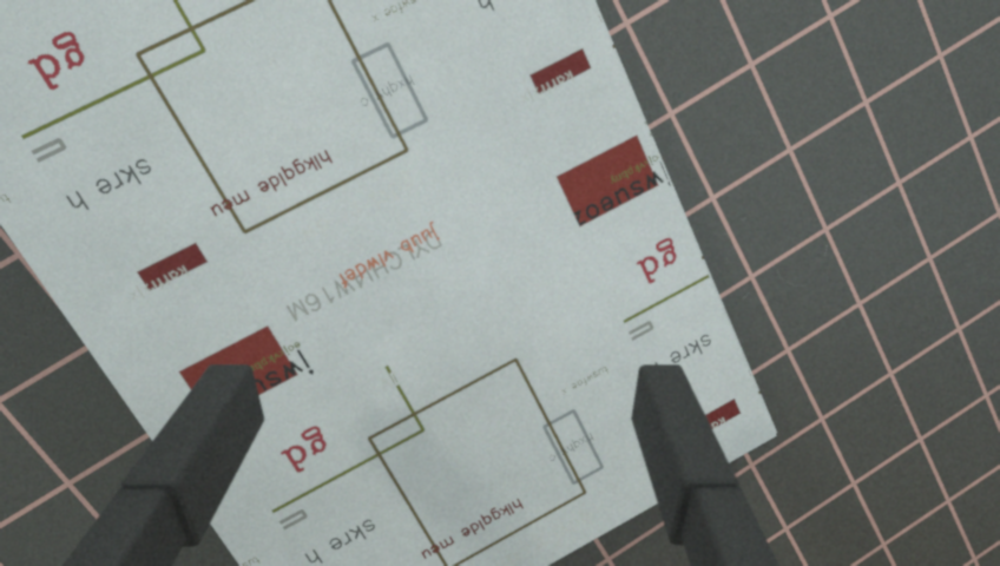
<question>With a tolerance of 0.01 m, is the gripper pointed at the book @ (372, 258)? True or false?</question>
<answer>false</answer>
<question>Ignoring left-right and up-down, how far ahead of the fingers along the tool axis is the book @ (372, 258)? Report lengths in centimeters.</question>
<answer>3.4 cm</answer>
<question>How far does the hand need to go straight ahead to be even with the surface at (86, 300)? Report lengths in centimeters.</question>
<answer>2.2 cm</answer>
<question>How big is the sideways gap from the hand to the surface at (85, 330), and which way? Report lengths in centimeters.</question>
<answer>left 8.9 cm</answer>
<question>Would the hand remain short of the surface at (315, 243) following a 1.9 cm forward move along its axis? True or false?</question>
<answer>true</answer>
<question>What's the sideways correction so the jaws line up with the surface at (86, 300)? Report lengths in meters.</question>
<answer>left 0.088 m</answer>
